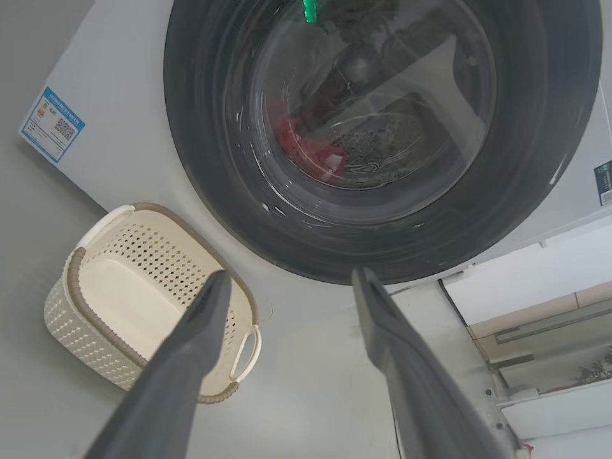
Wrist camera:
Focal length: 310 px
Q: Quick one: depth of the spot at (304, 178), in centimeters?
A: 48.7 centimeters
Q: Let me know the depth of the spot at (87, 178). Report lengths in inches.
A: 18.5 inches
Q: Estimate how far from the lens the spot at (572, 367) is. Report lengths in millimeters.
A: 3772 millimeters
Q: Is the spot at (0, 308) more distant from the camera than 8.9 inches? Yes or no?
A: yes
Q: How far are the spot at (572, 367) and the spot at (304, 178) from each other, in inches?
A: 195.0 inches
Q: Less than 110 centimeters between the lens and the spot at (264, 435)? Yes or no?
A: yes
